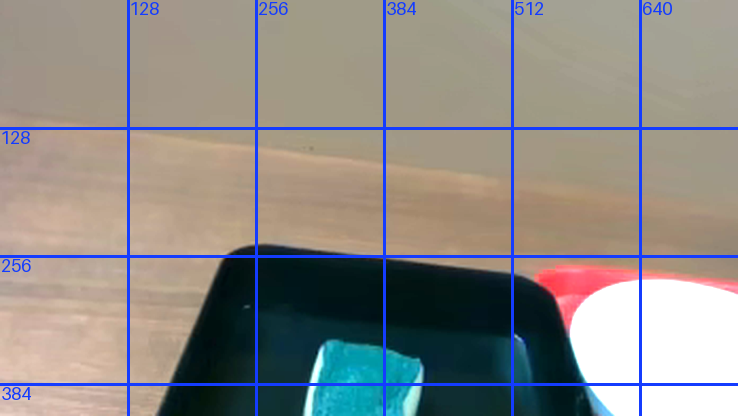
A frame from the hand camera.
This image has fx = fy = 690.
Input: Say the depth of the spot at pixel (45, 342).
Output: 14.4 inches.
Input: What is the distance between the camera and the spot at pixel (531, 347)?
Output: 15.3 inches.
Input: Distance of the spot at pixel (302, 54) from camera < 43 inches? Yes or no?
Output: Yes.
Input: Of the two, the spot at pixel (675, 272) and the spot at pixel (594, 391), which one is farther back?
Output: The spot at pixel (675, 272).
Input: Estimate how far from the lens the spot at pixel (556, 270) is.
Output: 18.2 inches.
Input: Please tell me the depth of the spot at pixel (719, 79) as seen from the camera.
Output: 22.9 inches.
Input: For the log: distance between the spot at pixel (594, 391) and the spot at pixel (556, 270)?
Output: 4.9 inches.
